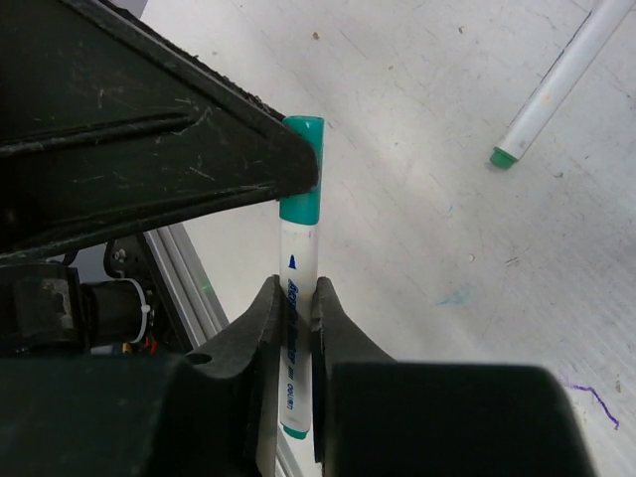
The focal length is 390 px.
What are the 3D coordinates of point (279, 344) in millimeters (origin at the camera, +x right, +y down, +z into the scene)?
(-12, 31, 122)

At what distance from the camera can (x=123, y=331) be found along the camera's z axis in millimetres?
367

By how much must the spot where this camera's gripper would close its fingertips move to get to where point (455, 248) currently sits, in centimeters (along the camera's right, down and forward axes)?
(8.0, -1.4, 5.9)

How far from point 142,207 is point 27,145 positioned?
2.6 centimetres

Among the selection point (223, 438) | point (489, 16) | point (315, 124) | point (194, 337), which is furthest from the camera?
point (194, 337)

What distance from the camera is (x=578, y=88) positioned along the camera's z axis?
0.174 m

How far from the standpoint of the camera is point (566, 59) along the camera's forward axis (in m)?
0.169

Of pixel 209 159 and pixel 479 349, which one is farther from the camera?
pixel 479 349

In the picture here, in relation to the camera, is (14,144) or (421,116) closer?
(14,144)

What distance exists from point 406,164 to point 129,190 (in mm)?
168

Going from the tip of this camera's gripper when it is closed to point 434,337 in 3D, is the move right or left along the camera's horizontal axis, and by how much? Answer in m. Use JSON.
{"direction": "right", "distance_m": 0.071}

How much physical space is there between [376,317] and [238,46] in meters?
0.251

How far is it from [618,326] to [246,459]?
0.167 meters

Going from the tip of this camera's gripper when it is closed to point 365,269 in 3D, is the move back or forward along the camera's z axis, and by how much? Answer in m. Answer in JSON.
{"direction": "forward", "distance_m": 0.095}

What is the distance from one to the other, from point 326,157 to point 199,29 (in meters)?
0.209

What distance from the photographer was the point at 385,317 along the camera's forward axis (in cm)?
23.5

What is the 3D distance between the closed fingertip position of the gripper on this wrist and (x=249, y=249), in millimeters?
171

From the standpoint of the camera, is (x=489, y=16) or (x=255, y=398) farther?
(x=489, y=16)

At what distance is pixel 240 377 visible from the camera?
64 mm

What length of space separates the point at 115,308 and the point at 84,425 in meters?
0.373

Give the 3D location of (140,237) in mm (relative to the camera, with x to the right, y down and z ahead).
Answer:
(-192, -8, 419)

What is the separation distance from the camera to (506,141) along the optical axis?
182mm

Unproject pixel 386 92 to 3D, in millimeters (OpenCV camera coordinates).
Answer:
(41, -92, 236)

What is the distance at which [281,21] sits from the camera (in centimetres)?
29.4

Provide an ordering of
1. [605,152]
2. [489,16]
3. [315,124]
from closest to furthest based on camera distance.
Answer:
[315,124] < [605,152] < [489,16]

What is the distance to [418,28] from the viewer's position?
22.3 cm

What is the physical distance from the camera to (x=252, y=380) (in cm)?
7.4
